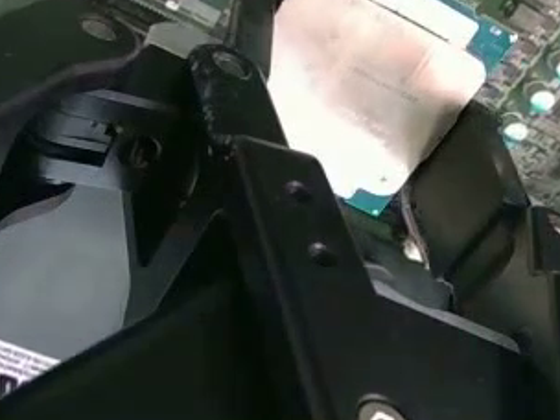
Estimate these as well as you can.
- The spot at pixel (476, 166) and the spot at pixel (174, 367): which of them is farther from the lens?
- The spot at pixel (476, 166)
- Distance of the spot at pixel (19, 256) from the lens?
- 0.290 m
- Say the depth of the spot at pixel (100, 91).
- 0.103 m
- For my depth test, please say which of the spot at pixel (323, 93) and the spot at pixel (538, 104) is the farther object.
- The spot at pixel (538, 104)
